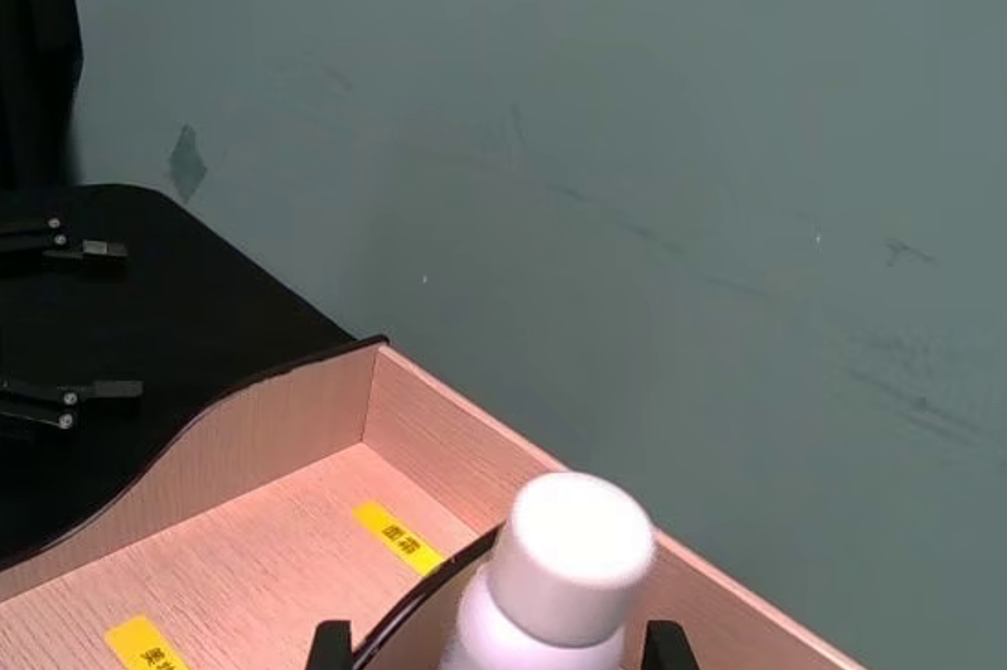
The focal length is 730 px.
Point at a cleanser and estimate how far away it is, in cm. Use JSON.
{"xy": [545, 652], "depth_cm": 16.9}
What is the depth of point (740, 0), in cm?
33.1
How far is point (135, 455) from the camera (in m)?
0.428
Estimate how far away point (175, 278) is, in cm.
61.3
